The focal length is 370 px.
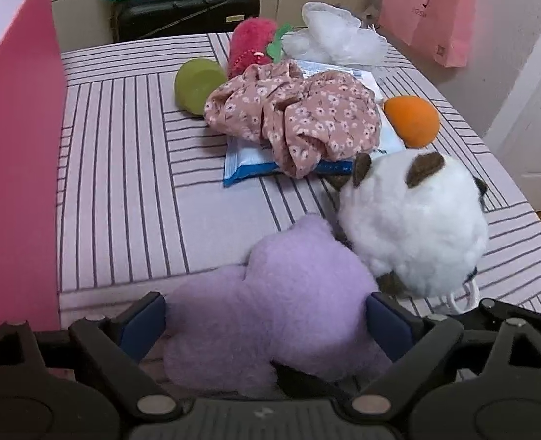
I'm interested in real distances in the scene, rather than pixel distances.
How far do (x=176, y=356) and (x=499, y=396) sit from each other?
0.391ft

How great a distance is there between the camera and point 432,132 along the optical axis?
0.839ft

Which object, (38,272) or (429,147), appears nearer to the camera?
(38,272)

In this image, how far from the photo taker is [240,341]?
5.50 inches

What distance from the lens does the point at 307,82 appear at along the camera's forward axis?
8.70 inches

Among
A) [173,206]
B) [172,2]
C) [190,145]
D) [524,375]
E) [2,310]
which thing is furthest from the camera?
[172,2]

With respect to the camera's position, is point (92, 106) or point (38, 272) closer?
point (38, 272)

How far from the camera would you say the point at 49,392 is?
0.176 ft

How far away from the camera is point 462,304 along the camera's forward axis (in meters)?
0.196

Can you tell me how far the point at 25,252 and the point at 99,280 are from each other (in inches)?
1.97

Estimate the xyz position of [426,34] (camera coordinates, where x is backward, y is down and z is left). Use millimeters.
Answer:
(-791, -471, -404)

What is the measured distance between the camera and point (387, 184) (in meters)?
0.162

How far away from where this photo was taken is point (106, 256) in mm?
184

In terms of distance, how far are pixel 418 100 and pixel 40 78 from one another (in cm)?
26.6

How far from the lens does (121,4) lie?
0.672 metres

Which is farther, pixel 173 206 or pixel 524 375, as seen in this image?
pixel 173 206

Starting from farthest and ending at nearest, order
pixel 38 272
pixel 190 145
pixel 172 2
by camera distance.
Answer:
pixel 172 2 > pixel 190 145 > pixel 38 272

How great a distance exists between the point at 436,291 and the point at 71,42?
1068 mm

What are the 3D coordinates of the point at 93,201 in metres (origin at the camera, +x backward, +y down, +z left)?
(-0.204, -0.011, 0.107)

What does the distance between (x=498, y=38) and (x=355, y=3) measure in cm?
58.0

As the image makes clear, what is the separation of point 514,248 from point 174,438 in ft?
0.878

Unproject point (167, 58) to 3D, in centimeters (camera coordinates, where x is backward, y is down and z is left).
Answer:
(-30.8, -15.0, 9.5)

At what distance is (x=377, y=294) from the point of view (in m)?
0.150
